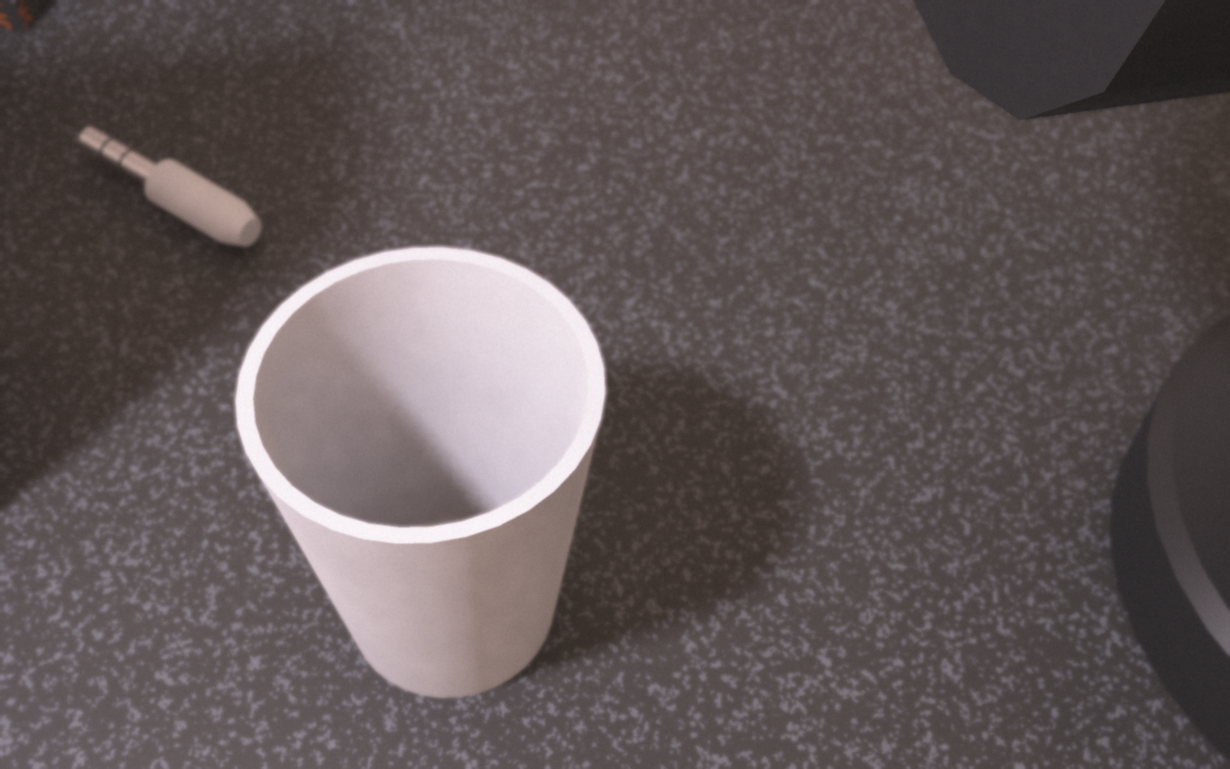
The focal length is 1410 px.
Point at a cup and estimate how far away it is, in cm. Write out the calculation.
Position in the image: (429, 441)
Opposite edges: (345, 265), (551, 621)
Apparent size = √((551 - 345)² + (621 - 265)²) = 411 px
Real size ≈ 8.8 cm
Distance = focal length × real size / apparent size = 1410 × 8.8 / 411 = 30.2 cm
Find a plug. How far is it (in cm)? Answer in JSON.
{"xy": [181, 191], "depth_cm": 38.1}
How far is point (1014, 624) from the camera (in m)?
0.32
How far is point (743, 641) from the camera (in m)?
0.32
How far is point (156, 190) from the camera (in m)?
0.38
